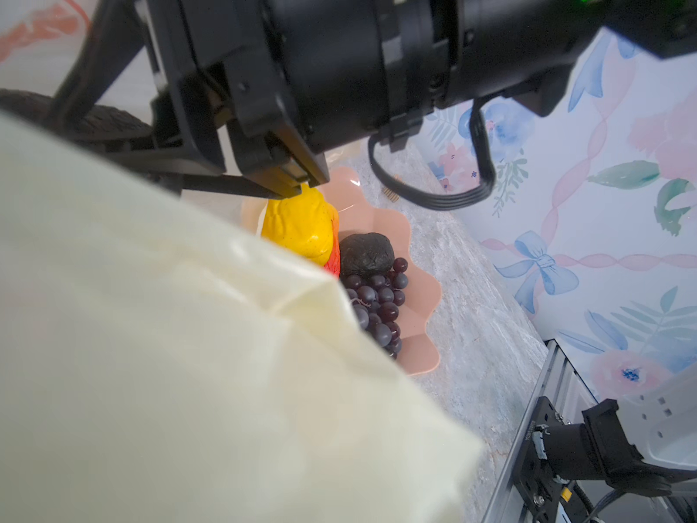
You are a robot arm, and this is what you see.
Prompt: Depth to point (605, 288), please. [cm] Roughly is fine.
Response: I'd estimate 64 centimeters.

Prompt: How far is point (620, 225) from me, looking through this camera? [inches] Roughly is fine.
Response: Somewhere near 24 inches.

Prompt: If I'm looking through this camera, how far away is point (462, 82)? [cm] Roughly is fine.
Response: I'd estimate 11 centimeters.

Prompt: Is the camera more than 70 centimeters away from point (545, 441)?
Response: No

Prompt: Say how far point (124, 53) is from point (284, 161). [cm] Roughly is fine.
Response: Estimated: 7 centimeters.

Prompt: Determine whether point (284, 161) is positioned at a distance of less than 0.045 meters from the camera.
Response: No

